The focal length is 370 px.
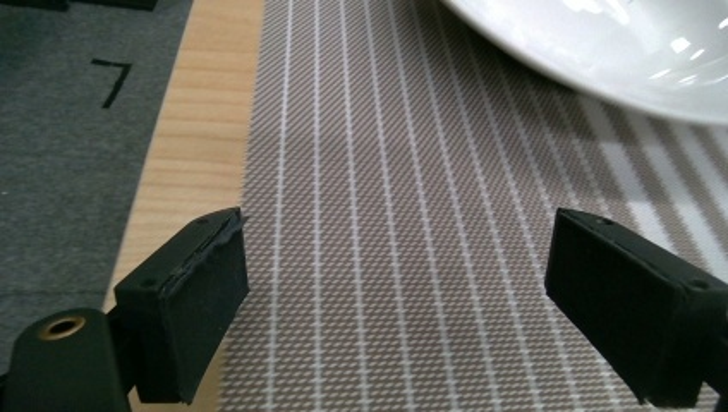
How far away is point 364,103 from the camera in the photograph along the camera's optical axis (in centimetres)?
15.9

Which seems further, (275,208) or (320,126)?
(320,126)

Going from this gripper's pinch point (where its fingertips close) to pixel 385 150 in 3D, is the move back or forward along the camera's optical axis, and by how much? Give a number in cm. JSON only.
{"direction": "forward", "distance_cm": 3.6}

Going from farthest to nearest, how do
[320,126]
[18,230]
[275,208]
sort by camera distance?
[18,230] > [320,126] > [275,208]

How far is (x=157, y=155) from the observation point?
0.432 ft

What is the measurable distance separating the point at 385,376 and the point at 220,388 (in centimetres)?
4.6

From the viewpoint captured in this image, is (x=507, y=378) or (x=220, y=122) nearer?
(x=507, y=378)

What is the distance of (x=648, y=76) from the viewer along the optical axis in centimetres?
19.8

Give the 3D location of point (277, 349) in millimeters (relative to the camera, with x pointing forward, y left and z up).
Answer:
(107, 24, -41)

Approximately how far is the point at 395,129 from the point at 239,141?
0.062m

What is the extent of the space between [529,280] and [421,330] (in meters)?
0.044

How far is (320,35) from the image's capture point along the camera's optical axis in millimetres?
176

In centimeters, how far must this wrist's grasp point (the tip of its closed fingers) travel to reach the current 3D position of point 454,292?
3.2

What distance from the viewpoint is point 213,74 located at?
154 millimetres

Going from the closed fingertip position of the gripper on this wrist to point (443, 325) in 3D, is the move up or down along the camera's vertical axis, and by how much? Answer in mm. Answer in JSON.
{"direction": "down", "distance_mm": 31}

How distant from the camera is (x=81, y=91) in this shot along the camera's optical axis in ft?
2.858

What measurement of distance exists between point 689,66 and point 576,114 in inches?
3.76

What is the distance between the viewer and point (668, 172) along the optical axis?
167 millimetres

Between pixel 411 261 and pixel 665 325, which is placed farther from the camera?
pixel 411 261

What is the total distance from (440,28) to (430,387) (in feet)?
0.558

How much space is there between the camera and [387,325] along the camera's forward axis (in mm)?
115

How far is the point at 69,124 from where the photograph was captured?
82.5cm

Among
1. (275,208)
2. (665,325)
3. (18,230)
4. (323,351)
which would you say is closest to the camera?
(665,325)

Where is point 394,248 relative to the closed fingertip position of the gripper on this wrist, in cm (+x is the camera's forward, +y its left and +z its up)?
(1.6, 0.0, -0.8)

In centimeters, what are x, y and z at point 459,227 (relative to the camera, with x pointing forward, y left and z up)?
(13.6, -3.5, -0.8)

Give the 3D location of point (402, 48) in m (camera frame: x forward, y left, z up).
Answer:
(0.180, -0.020, 0.076)

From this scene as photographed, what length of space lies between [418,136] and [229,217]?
0.308 ft
